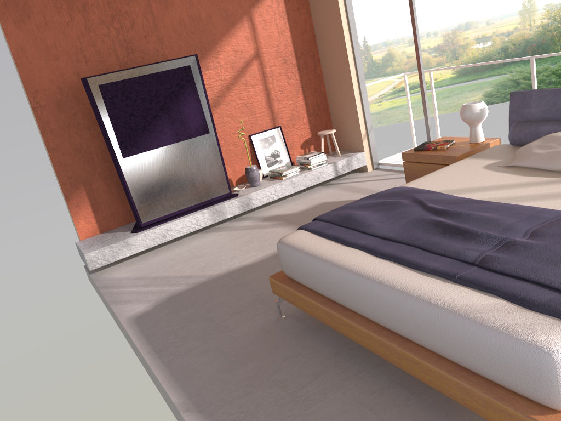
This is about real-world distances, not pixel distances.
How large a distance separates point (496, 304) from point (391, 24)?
21.5m

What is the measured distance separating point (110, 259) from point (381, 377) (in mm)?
3230

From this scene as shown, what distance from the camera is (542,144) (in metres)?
3.20

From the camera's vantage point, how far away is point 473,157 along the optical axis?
3.78 metres

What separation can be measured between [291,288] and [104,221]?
3.09 metres

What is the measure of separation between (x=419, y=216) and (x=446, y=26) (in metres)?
20.8

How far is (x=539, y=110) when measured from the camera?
12.2 ft

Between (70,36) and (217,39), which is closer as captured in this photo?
(70,36)

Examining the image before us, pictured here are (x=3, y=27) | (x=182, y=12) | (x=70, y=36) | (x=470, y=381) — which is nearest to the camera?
(x=470, y=381)

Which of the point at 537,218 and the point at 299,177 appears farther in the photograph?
the point at 299,177

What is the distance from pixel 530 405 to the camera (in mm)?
1668

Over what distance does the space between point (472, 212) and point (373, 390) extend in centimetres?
105

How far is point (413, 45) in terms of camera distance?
21348mm

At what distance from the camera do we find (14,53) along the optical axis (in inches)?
182

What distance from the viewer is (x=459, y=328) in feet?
6.01

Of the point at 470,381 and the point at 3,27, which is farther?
the point at 3,27

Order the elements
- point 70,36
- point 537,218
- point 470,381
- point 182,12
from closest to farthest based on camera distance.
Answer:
point 470,381
point 537,218
point 70,36
point 182,12

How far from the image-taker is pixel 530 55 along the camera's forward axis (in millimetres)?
20812

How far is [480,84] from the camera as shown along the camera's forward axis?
21.5m

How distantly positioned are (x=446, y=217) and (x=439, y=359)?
2.90 feet

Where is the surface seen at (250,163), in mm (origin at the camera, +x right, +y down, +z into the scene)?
(-356, -554, 5681)

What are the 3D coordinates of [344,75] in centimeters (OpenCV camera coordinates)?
(80, -168, 604)

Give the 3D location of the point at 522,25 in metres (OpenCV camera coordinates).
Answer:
(10.20, -7.80, 20.50)
